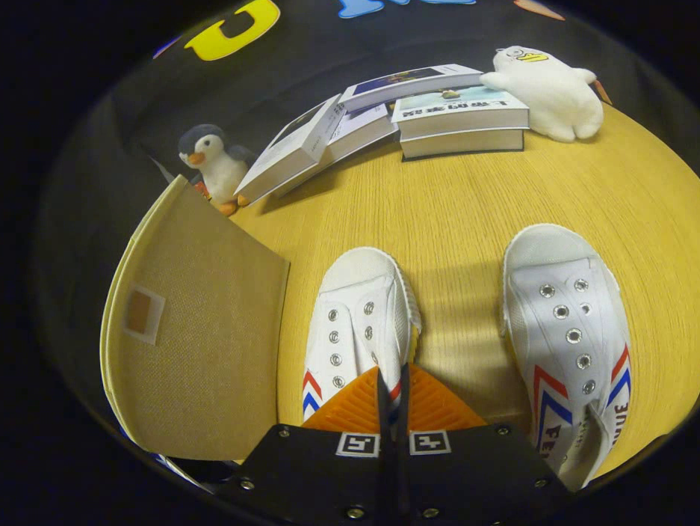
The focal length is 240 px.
**Question:** Give the depth of the point at <436, 265> relative to the camera. In centimeters, please. Round it.
**Answer:** about 21 centimeters

**Question:** Could you tell me how far apart the point at <512, 366> and the yellow wooden table at <461, 211> really are? In centimeters, please. Round it.
**Answer:** about 17 centimeters

**Question:** From the camera's point of view, is the yellow wooden table at <461, 211> or the point at <356, 370> farther away?
**Answer:** the yellow wooden table at <461, 211>

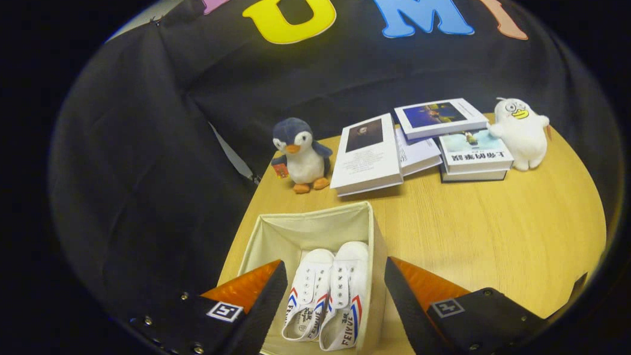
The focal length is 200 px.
**Question:** Give the depth of the open box at <311, 227> relative to the camera. In centimeters, please. Round it.
**Answer:** about 31 centimeters

**Question:** Could you tell me how far apart the point at <388, 59> and the open box at <311, 227> really are? In centimeters, please. Round it.
**Answer:** about 65 centimeters

**Question:** From the camera's point of view, is the point at <363, 149> or the point at <241, 80> farther away?
**Answer:** the point at <241, 80>

